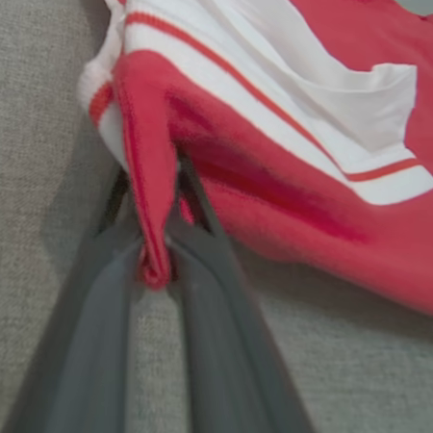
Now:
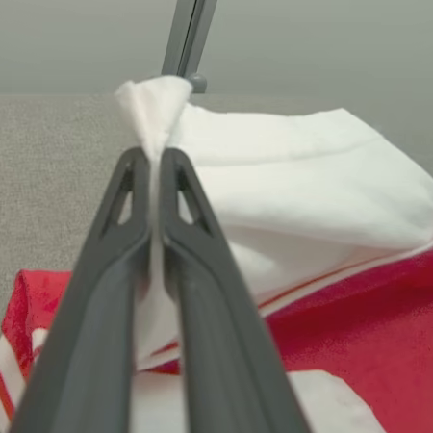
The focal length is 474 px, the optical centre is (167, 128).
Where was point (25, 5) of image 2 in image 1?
out of view
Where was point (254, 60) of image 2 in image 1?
out of view
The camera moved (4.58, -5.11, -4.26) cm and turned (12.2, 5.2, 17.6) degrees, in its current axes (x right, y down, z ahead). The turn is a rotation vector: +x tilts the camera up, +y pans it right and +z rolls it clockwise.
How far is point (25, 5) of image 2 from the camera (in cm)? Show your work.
Same point in image 1: out of view, so can't triangulate
Estimated depth ≈ 62.7 cm
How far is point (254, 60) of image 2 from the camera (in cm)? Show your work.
Same point in image 1: out of view, so can't triangulate
Estimated depth ≈ 80.7 cm
